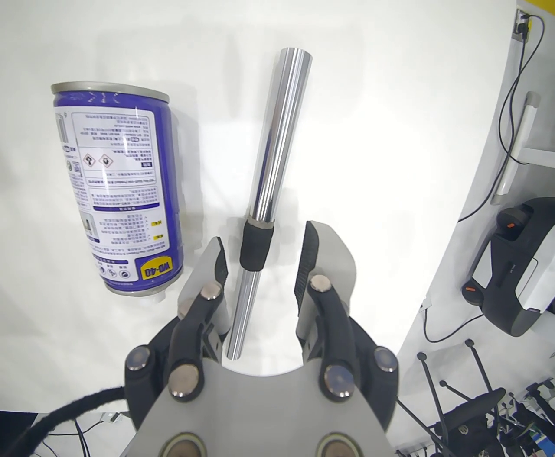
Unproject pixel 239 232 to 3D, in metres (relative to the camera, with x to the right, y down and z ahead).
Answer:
(-0.023, 0.004, 0.149)

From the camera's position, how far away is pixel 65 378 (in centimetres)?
19.0

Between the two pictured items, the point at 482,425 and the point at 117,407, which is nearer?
the point at 117,407

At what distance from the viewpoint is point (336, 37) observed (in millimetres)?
106

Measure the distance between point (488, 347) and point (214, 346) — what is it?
2.23m

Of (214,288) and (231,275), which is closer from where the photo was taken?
(214,288)

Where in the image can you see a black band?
(257, 247)

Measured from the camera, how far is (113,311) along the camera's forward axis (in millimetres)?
164

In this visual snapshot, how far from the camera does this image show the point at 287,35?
0.10 m

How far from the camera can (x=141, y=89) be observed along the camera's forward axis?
0.07 meters

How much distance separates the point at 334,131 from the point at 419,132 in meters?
0.06

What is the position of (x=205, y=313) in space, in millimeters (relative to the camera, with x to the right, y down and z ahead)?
(-24, 32, 76)

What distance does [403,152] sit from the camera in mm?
140

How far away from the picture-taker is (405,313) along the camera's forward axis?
21.7 centimetres

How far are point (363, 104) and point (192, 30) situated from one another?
101 mm

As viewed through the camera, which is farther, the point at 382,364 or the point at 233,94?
the point at 233,94

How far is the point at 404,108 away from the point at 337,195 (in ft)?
0.23

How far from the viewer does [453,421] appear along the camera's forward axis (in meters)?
0.99
